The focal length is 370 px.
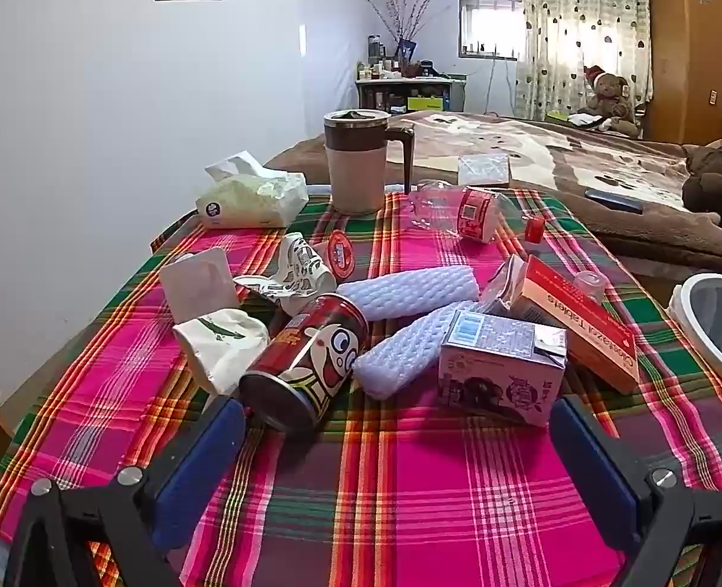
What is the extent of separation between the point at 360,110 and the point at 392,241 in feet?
0.68

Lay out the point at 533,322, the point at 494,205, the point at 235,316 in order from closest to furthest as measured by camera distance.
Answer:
the point at 533,322 < the point at 235,316 < the point at 494,205

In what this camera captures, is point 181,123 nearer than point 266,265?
No

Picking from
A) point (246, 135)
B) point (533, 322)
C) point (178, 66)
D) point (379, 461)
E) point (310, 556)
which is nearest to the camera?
point (310, 556)

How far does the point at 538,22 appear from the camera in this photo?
1.87 m

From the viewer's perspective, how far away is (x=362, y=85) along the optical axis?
2.37 meters

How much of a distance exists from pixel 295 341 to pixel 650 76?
289.3cm

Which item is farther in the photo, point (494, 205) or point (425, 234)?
point (425, 234)

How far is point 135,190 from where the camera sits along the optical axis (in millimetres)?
1126

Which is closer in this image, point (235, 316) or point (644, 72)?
point (235, 316)

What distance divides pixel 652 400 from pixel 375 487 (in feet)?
0.65

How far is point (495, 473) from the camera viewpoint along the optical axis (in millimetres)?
173

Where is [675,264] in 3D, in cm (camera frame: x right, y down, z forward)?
(62.0, -5.9, 53.6)

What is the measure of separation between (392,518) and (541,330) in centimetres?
13.2

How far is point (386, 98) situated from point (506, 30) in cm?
107.4

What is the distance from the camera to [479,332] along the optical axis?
0.652ft

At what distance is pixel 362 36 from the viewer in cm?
224.4

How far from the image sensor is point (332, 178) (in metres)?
0.48

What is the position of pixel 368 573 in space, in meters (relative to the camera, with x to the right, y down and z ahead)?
(0.000, 0.127, 0.133)

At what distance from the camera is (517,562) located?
0.13 metres

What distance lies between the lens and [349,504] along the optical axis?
16.7 centimetres

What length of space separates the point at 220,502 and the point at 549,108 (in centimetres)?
287.4

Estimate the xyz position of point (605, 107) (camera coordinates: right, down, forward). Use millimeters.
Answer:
(1665, -1309, 1916)
